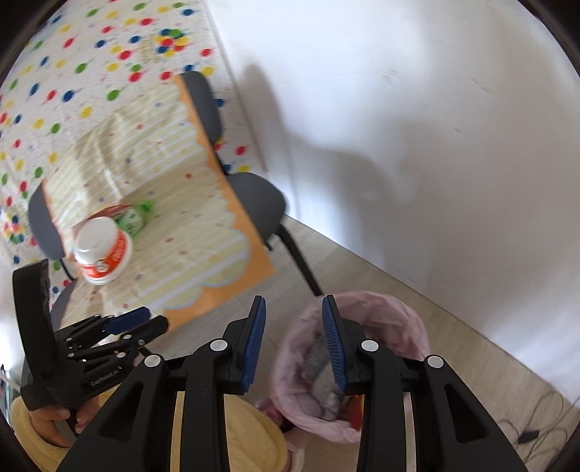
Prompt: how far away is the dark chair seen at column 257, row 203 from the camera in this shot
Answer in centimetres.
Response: 37.3 centimetres

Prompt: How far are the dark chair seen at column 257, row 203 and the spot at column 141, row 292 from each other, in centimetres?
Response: 25.2 centimetres

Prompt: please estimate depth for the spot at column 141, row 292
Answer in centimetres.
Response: 30.2 centimetres

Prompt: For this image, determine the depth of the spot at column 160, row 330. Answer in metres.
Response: 0.172 metres

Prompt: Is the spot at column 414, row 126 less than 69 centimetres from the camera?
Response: yes

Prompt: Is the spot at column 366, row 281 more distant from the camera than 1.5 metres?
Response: no

